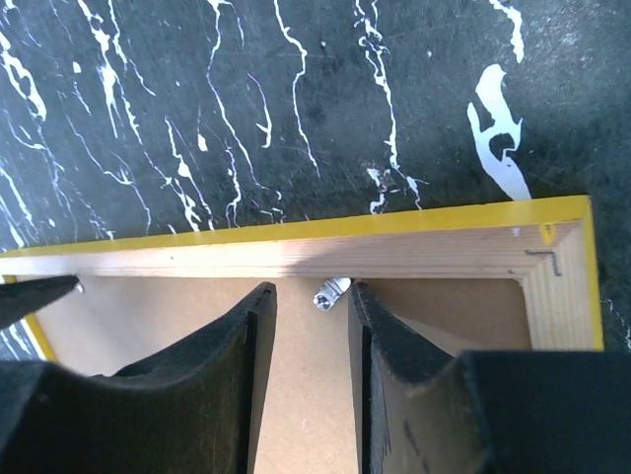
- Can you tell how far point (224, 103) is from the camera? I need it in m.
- 0.171 m
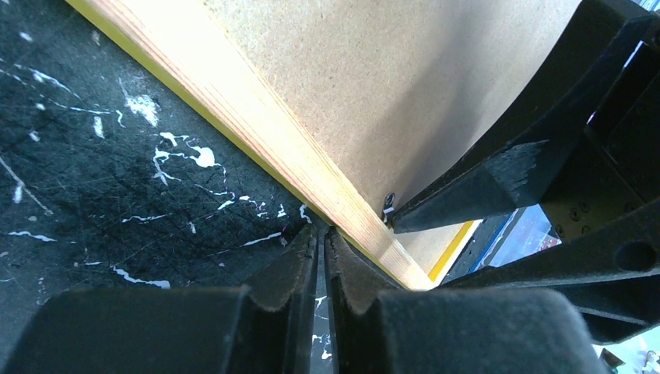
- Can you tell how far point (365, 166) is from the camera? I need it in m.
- 0.146 m
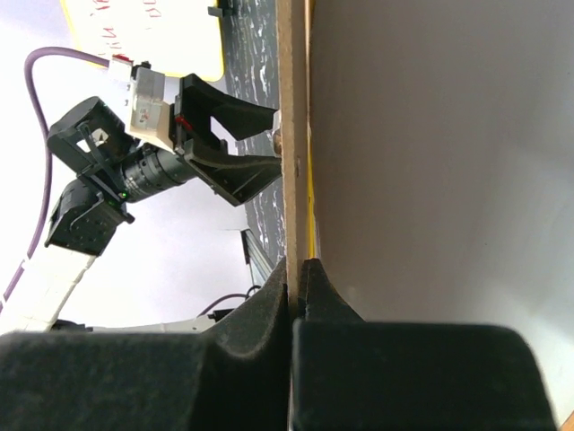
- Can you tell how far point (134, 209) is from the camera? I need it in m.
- 0.880 m
